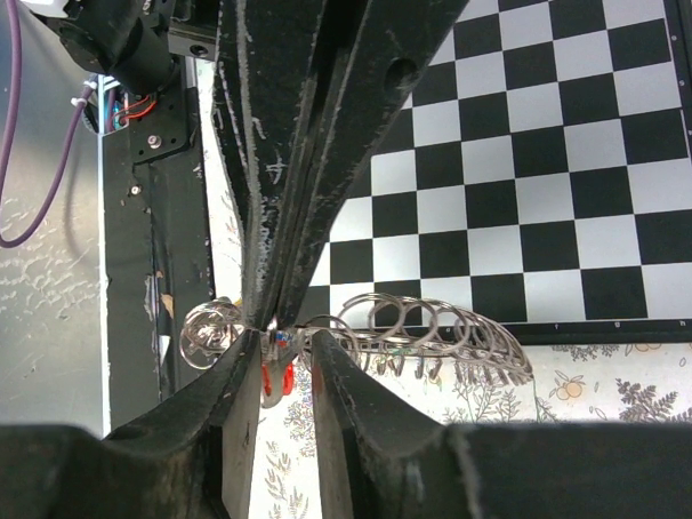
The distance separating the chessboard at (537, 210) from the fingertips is 27.8 cm.
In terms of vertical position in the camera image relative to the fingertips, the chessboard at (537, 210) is further up.
